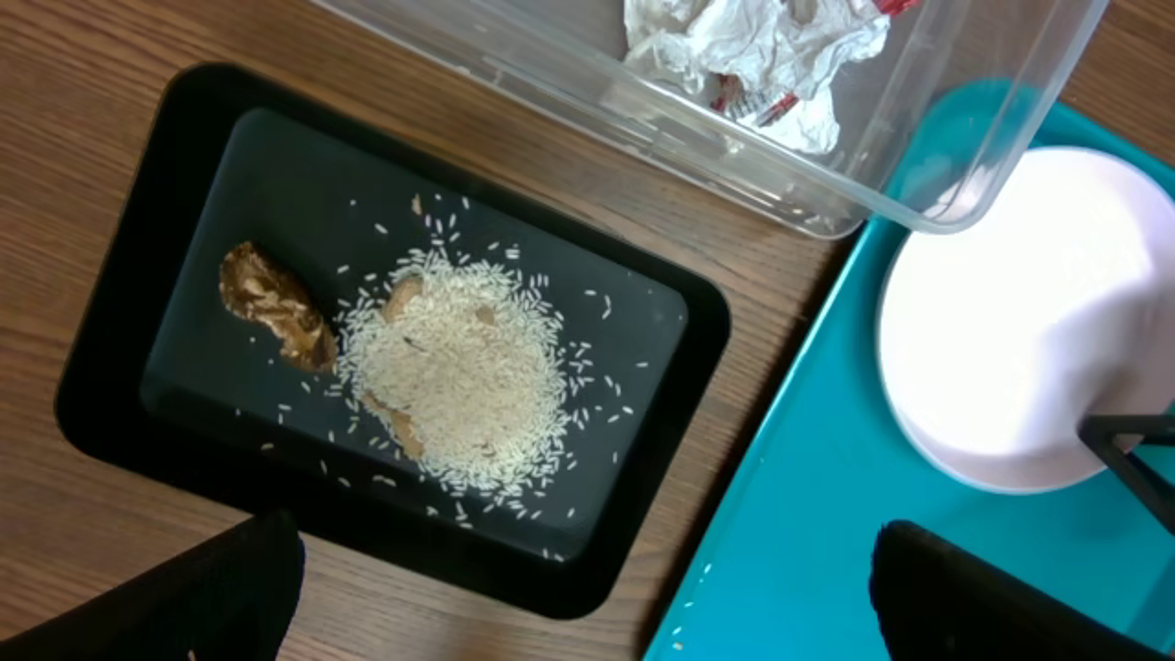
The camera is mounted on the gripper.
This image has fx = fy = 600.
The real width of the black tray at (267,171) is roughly 19 cm.
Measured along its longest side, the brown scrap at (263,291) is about 6 cm.
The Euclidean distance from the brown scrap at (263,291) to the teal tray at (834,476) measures 32 cm.
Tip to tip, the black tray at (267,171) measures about 28 cm.
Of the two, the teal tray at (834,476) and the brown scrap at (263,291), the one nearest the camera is the brown scrap.
